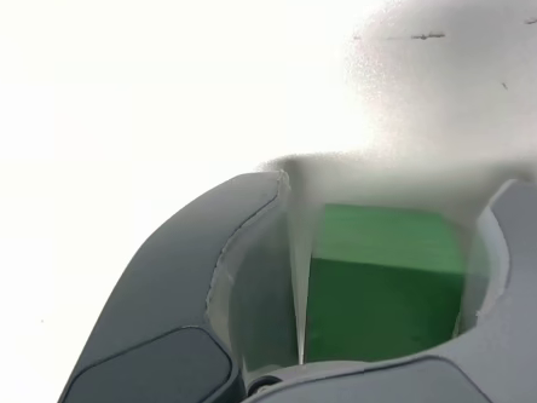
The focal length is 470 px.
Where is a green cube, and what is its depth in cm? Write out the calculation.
Location: (387, 266)
Edges: (309, 282), (461, 293)
Span in the image = sqrt((461 - 309)^2 + (293 - 282)^2) = 152 px
Real span: about 3.9 cm
Depth = focal length * real span / span in the image = 470 * 3.9 / 152 = 12.1 cm
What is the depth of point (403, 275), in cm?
12.0
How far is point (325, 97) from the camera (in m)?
0.145
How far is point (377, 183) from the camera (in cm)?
15.3
